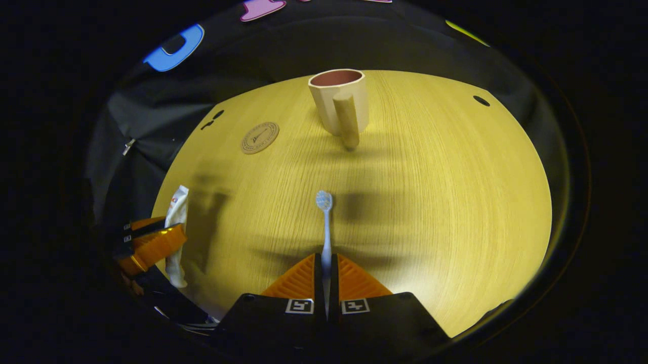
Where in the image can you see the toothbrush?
(325,222)

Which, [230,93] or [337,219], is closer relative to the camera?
[337,219]

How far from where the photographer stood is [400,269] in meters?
0.139

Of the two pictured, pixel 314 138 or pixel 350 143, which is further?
pixel 314 138

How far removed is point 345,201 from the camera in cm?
19.3

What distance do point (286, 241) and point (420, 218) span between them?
0.163 m

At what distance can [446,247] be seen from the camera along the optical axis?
133mm

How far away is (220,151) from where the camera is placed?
32.1 centimetres

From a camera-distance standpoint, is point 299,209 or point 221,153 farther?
point 221,153

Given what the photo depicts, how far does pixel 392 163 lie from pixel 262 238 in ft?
0.677

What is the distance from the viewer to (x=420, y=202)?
0.545 feet

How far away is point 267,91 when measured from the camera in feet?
1.371

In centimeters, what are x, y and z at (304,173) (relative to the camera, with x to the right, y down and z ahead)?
(-2.9, -2.2, 22.8)

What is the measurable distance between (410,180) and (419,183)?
0.013 m

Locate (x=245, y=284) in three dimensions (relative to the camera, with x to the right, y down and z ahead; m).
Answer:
(-0.112, 0.157, 0.170)

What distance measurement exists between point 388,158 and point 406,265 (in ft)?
0.497

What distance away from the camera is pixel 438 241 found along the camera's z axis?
0.140m

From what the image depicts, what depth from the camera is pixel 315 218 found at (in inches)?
7.58
